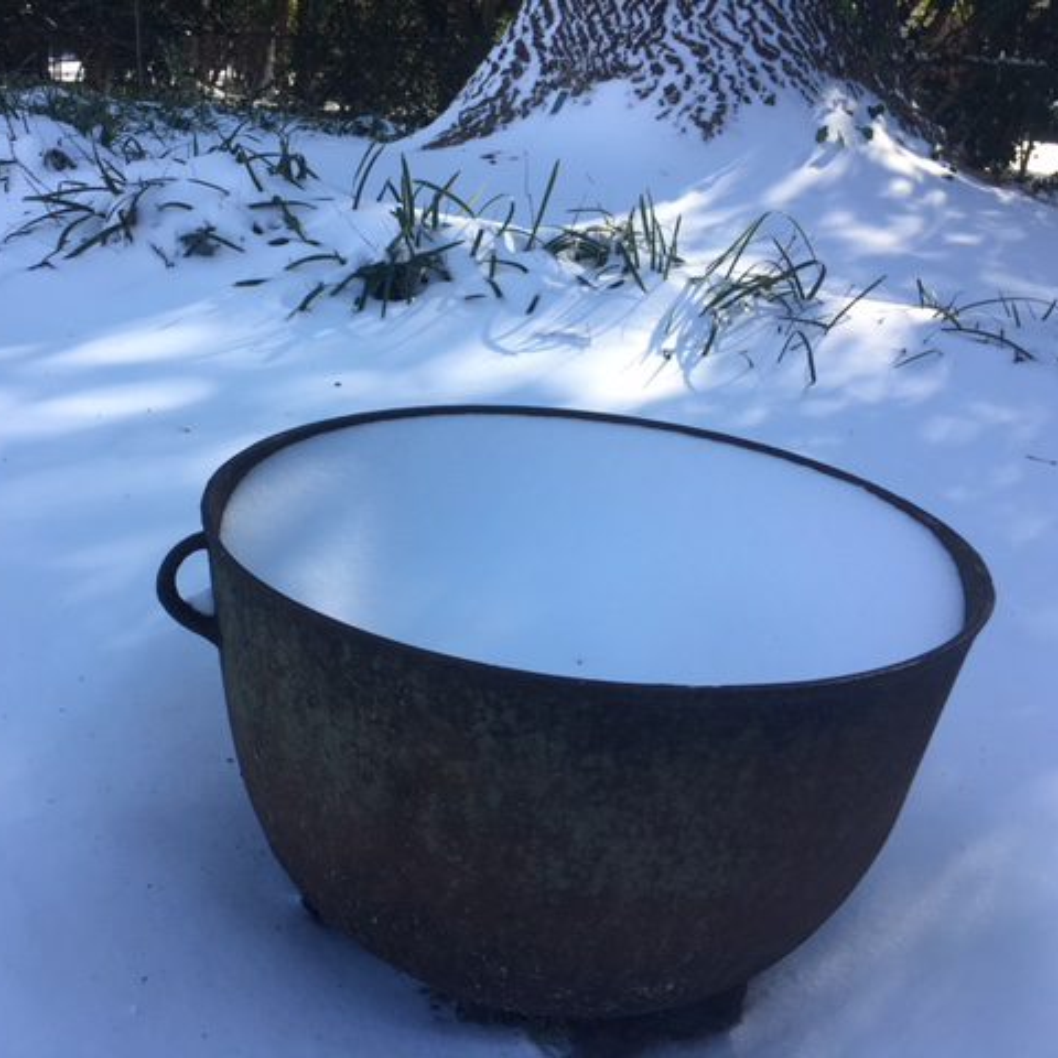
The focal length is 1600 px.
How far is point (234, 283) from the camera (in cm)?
253.7
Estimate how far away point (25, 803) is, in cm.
143.6
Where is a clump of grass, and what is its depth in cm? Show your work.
Pixel: (761, 294)
Opposite edges: (660, 325), (882, 276)
Size in pixels = √((882 − 660)² + (325 − 276)²) = 227 px
True size ≈ 36.9 cm
Depth = focal length × true size / size in pixels = 1600 × 36.9 / 227 = 260.1 cm
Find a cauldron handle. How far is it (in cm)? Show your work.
Pixel: (173, 589)
Opposite edges: (175, 545), (195, 633)
Size in pixels = √((195 − 175)² + (633 − 545)²) = 90 px
True size ≈ 7.3 cm
Depth = focal length × true size / size in pixels = 1600 × 7.3 / 90 = 129.8 cm
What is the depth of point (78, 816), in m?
1.430
